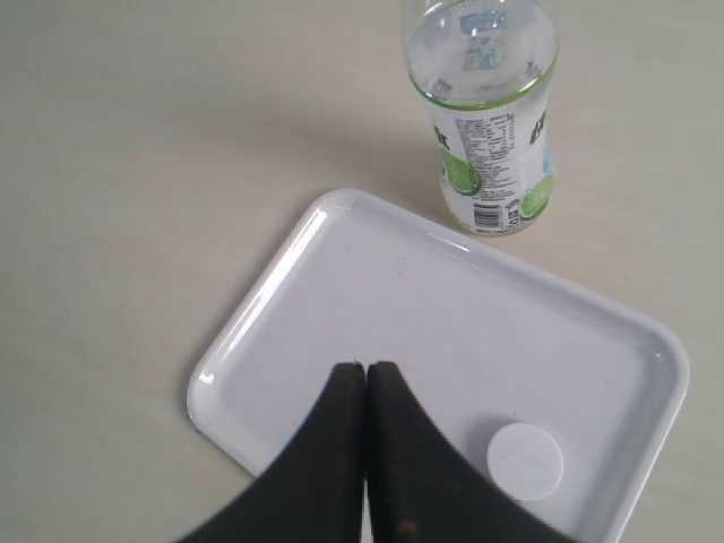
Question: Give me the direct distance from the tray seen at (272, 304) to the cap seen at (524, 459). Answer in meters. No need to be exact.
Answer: Around 0.20m, point to point.

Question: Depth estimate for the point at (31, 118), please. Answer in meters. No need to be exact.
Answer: Maybe 0.57m.

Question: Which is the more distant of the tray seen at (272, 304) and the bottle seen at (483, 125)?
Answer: The tray is further away.

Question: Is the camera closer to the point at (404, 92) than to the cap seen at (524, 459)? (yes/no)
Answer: no

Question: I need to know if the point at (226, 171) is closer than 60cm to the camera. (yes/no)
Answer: yes

